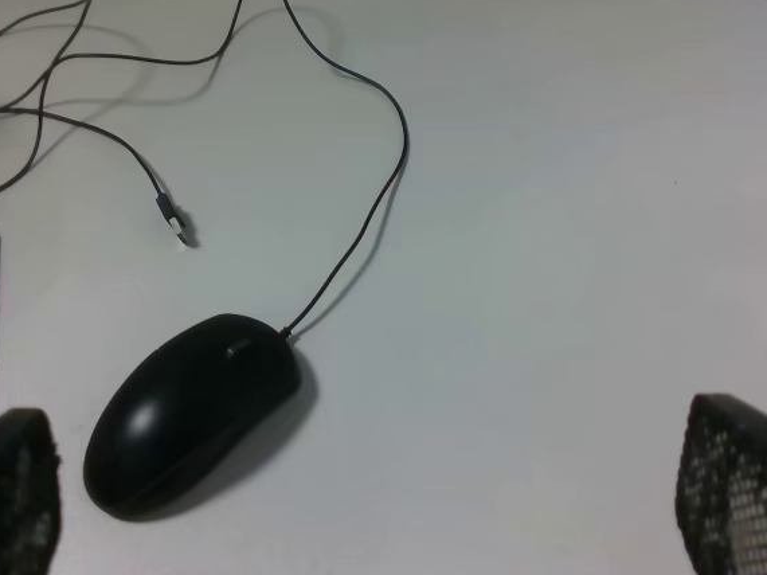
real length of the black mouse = 111 mm.
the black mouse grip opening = 58 mm.
